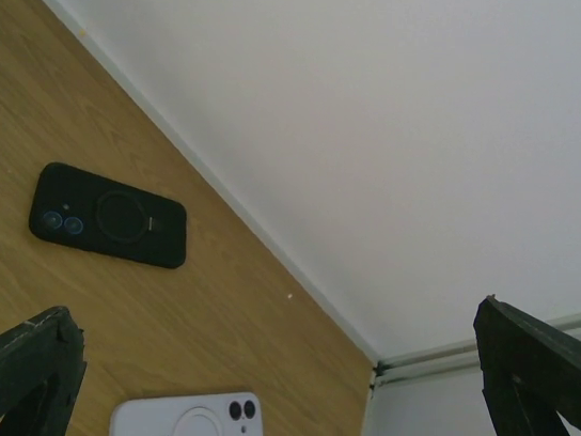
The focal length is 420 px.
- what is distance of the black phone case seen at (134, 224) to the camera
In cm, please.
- 40.7 centimeters
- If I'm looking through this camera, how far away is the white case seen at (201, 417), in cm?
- 36.8 centimeters
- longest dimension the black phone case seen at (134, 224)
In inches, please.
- 5.8 inches
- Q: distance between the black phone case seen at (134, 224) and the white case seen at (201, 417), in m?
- 0.186 meters
